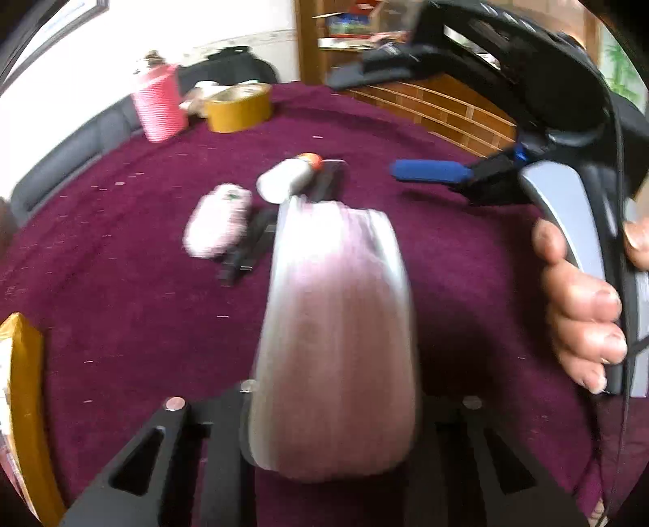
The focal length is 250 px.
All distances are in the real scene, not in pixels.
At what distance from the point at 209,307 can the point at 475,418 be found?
148 millimetres

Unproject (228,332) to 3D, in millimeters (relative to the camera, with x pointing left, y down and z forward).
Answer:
(54, 34, 133)

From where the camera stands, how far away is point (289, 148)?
10.23 inches

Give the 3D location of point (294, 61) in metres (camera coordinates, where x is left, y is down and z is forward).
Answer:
(0.194, -1.429, 1.228)

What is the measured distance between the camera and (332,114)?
0.312 meters

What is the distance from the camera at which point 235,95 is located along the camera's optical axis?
1.052 feet

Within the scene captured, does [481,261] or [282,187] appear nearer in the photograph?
[481,261]

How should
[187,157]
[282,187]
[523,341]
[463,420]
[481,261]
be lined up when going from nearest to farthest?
[463,420], [523,341], [481,261], [282,187], [187,157]

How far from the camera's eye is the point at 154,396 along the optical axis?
0.349 ft

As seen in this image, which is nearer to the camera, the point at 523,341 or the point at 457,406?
the point at 457,406

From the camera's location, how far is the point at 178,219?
0.639 feet

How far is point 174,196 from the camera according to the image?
219 millimetres

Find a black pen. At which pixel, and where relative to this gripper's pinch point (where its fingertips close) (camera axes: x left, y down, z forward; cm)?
(252,243), offset (4.7, -5.4, 2.9)

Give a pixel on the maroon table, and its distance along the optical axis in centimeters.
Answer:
[122, 324], 13.3 centimeters

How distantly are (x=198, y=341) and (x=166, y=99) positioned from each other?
1.357 feet

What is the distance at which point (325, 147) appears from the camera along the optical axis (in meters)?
0.257

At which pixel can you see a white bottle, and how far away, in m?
(286, 181), 0.186 m

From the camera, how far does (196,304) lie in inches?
5.65

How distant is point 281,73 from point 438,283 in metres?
1.754

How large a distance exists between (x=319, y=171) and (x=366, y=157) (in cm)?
7.0

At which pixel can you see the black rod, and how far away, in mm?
(331,178), 200 mm
